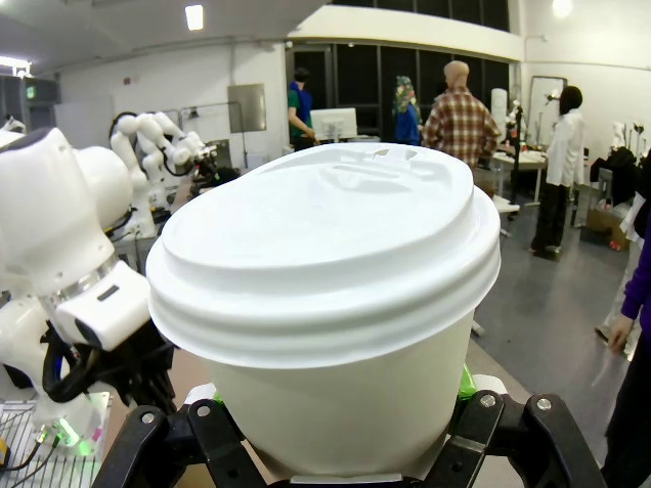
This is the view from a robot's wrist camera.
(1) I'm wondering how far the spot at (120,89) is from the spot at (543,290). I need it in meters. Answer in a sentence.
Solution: The distance of the spot at (543,290) from the spot at (120,89) is about 6.47 m.
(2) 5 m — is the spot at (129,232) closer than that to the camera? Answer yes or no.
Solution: yes
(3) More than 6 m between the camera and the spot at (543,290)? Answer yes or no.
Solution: no
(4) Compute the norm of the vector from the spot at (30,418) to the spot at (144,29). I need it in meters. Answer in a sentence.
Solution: The spot at (30,418) and the spot at (144,29) are 4.57 m apart.
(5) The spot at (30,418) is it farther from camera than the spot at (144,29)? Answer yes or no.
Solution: no
